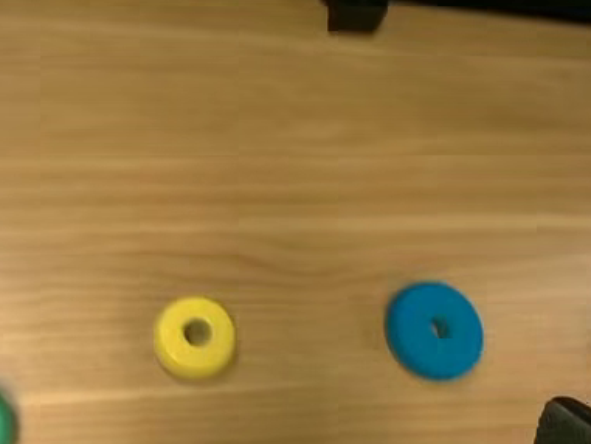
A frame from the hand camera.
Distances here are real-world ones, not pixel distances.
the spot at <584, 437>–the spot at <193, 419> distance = 30.0 cm
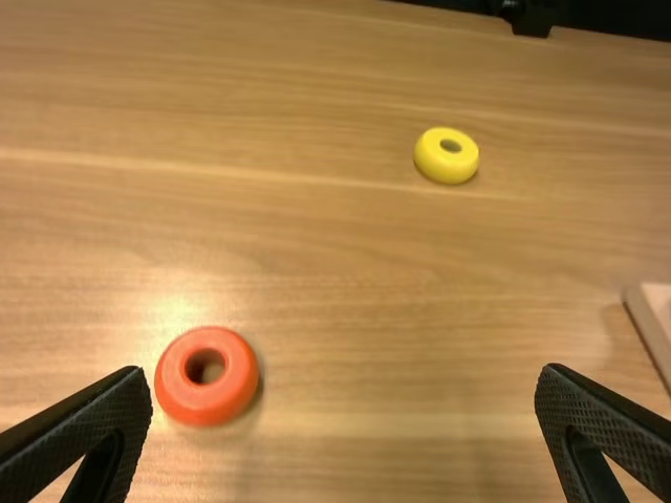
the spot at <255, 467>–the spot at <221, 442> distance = 1.8 cm
